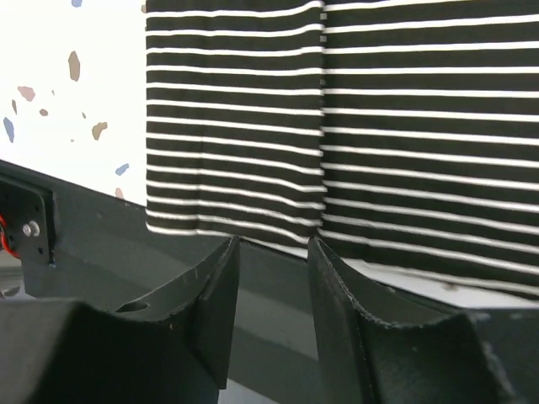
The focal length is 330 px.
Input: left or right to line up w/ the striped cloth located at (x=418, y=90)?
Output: right
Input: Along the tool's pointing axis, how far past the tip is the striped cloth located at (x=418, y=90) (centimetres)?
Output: 6.0cm
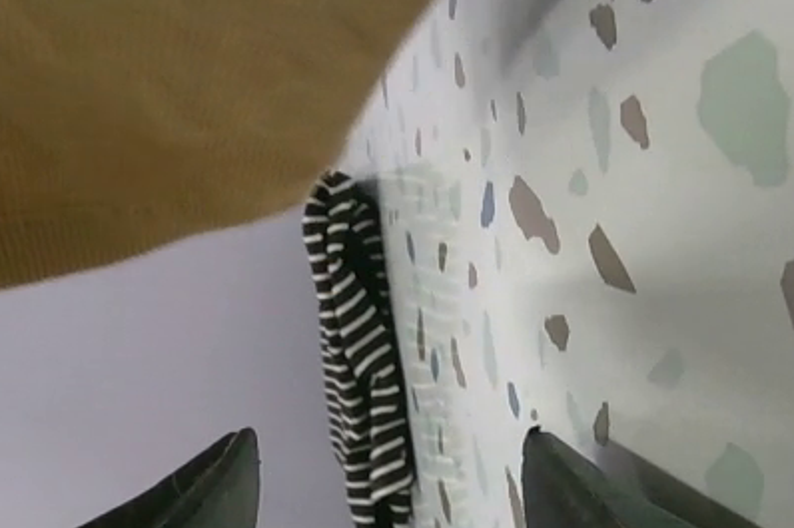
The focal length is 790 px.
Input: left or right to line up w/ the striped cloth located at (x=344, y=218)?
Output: left
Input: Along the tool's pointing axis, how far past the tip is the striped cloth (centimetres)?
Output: 23.0cm
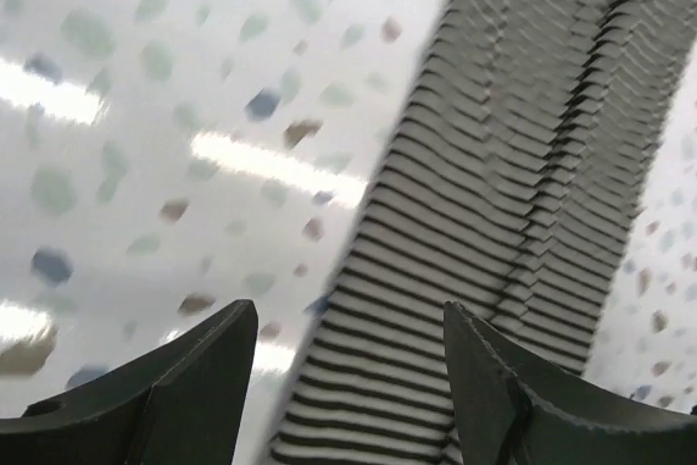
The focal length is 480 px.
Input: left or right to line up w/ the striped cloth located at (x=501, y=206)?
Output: right
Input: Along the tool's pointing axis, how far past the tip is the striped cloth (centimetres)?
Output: 12.5cm
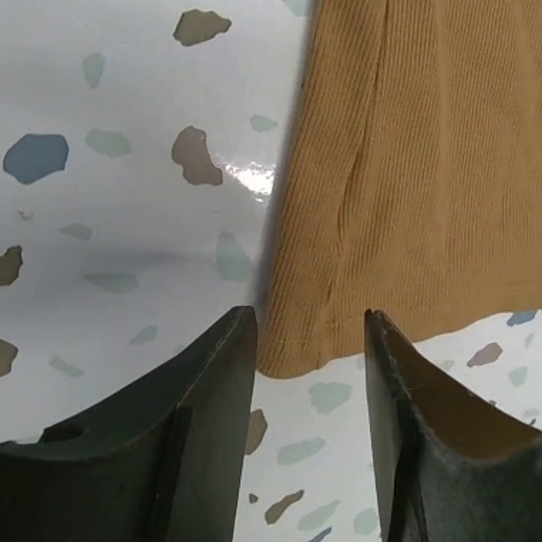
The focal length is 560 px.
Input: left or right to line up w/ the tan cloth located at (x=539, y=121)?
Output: right
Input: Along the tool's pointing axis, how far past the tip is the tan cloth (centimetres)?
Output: 9.3cm
